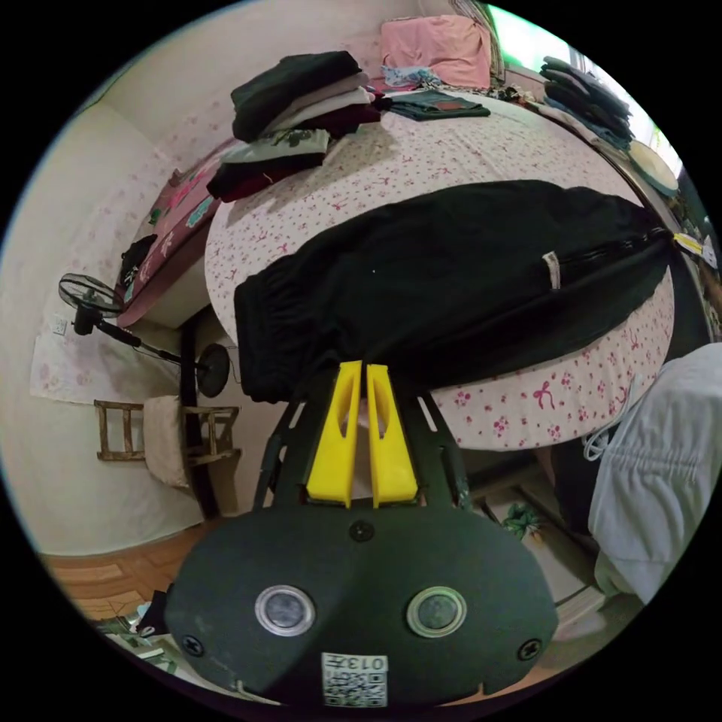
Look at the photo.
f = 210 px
[request] Say the depth of point (192, 259).
[reply] 880mm.
[request] Which is at less depth: point (511, 374) or point (228, 459)?
[reply] Point (511, 374).
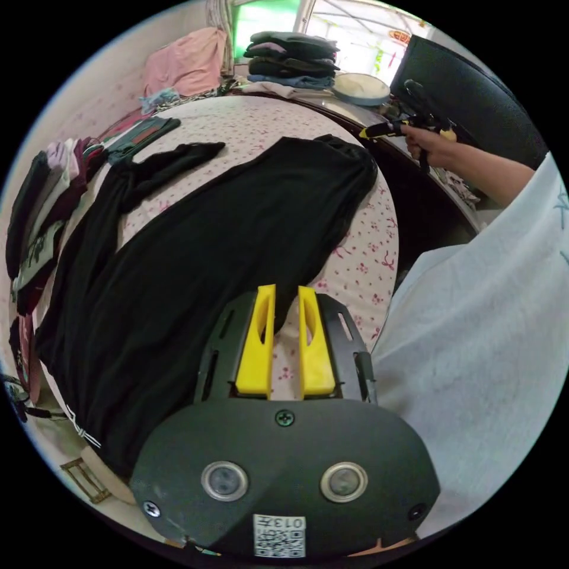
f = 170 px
[request] Say the depth of point (396, 278).
[reply] 268mm.
